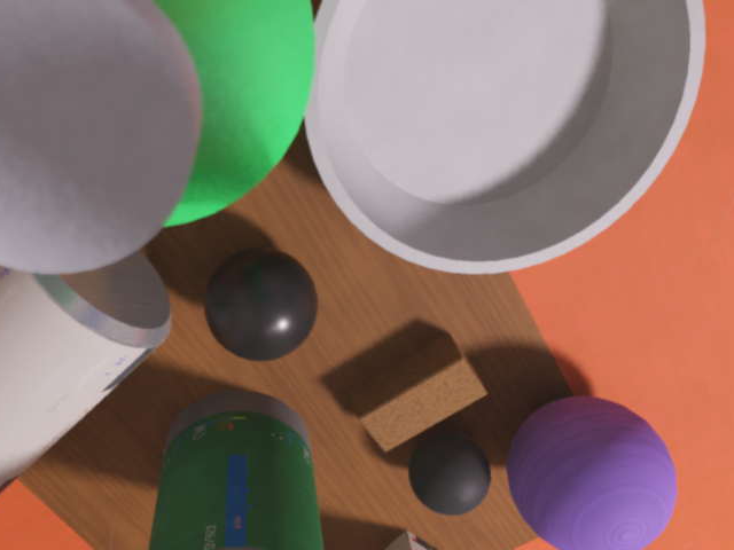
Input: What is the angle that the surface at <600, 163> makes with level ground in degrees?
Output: Approximately 59 degrees
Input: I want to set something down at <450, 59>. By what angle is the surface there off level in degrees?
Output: Approximately 0 degrees
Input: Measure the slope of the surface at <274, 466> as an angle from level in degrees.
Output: Approximately 90 degrees
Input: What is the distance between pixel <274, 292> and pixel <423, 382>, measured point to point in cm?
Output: Approximately 8.2 cm
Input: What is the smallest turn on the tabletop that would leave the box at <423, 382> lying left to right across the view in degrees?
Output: Approximately 32 degrees
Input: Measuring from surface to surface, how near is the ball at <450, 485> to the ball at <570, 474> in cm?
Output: Approximately 0.7 cm
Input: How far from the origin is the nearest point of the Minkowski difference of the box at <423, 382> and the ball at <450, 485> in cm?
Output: Approximately 1.1 cm
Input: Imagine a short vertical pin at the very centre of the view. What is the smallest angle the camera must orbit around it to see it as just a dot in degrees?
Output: Approximately 27 degrees
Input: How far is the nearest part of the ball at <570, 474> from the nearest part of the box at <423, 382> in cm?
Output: Approximately 2.4 cm
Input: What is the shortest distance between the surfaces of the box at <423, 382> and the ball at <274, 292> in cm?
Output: Approximately 4.7 cm
